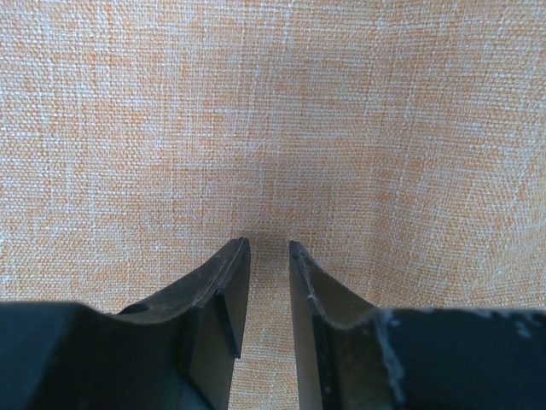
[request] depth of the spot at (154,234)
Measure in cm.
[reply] 14.5 centimeters, roughly.
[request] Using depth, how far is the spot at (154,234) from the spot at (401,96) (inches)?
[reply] Straight line: 4.6 inches.
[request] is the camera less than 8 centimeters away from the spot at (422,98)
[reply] No
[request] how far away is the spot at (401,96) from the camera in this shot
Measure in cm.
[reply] Estimated at 13.1 centimeters.
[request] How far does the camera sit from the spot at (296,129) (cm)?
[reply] Close to 13.4 centimeters.
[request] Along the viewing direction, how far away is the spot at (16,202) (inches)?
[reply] 5.4 inches or so.
